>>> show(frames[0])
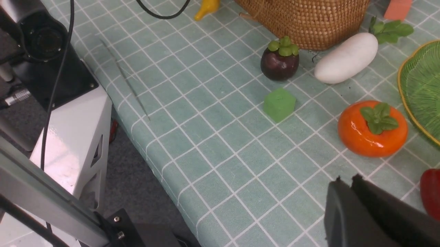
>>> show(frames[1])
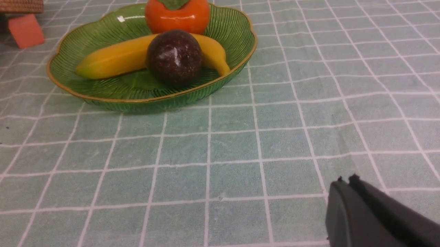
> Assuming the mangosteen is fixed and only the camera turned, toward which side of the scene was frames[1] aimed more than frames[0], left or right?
right
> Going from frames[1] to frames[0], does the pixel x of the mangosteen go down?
no
